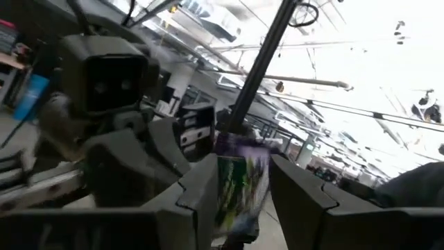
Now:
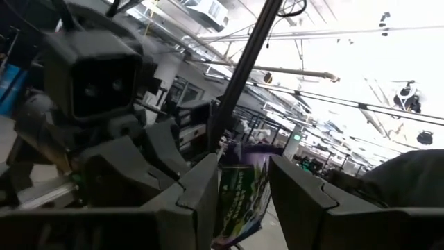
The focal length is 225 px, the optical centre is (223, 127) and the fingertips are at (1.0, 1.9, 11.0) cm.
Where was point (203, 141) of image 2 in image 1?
[207, 143]
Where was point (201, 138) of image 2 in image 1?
[205, 140]
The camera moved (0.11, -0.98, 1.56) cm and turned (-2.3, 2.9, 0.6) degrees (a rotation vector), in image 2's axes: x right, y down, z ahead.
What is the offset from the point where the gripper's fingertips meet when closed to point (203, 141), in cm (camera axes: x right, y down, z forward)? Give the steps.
Match in image 1: (207, 143)
Lens distortion: small
With the camera's turn undone = (207, 143) rotated by (2.3, -2.9, -0.6) degrees = (196, 134)
Disparity in x = 196 - 203 = -7 px, too small to triangulate
Depth ≈ 22.6 cm
Right of the camera = (x - centre x) × depth / focal length = (203 - 223) × 22.6 / 225 = -2.0 cm
Down from the camera = (y - centre y) × depth / focal length = (141 - 127) × 22.6 / 225 = 1.4 cm
Offset = (right, down, depth) - fingertips = (-2.0, 1.4, 22.6) - (1.0, 1.9, 11.0) = (-3.0, -0.5, 11.6) cm
Between the fingers? no
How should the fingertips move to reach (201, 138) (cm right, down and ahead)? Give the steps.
Match in image 1: (205, 140)
Lens distortion: small
With the camera's turn undone = (205, 140) rotated by (2.3, -2.9, -0.6) degrees = (194, 131)
Disparity in x = 194 - 201 = -7 px, too small to triangulate
Depth ≈ 22.2 cm
Right of the camera = (x - centre x) × depth / focal length = (201 - 223) × 22.2 / 225 = -2.2 cm
Down from the camera = (y - centre y) × depth / focal length = (138 - 127) × 22.2 / 225 = 1.1 cm
Offset = (right, down, depth) - fingertips = (-2.2, 1.1, 22.2) - (1.0, 1.9, 11.0) = (-3.2, -0.8, 11.2) cm
Between the fingers? no
